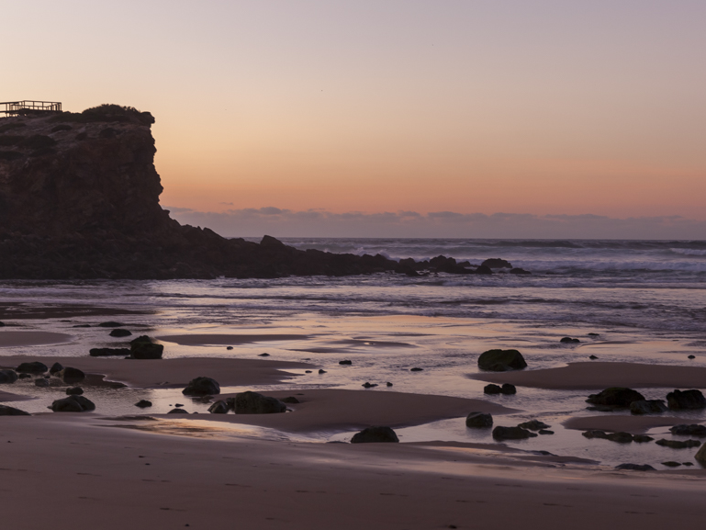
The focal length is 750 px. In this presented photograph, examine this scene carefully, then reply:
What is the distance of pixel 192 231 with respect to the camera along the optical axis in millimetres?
48632

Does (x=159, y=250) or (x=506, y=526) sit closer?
(x=506, y=526)

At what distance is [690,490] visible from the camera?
5237 millimetres

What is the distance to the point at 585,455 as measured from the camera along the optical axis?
701cm

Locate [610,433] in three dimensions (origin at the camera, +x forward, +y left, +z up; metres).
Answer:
(7.83, -2.70, -1.77)

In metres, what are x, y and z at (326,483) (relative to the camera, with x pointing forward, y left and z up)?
(5.10, 0.18, -1.47)

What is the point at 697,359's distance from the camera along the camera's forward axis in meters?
13.3

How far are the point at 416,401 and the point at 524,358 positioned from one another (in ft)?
15.5

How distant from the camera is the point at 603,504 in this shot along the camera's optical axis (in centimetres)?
469

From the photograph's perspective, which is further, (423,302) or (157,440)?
(423,302)

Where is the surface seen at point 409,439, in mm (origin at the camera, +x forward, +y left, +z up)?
(7766, -589, -1795)

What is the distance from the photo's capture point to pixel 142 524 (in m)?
3.96

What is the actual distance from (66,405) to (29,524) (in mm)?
5240

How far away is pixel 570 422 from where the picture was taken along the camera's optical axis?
857cm

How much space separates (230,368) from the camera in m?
12.4

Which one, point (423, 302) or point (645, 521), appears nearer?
point (645, 521)

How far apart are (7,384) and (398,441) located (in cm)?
602

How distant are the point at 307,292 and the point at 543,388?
839 inches

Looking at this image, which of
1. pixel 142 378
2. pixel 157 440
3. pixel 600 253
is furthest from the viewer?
pixel 600 253

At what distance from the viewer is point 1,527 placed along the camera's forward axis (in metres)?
3.78

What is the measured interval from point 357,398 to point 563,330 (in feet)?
34.1

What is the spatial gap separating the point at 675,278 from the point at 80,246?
3241 cm

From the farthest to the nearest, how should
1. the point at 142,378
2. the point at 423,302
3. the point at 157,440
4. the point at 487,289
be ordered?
the point at 487,289 → the point at 423,302 → the point at 142,378 → the point at 157,440
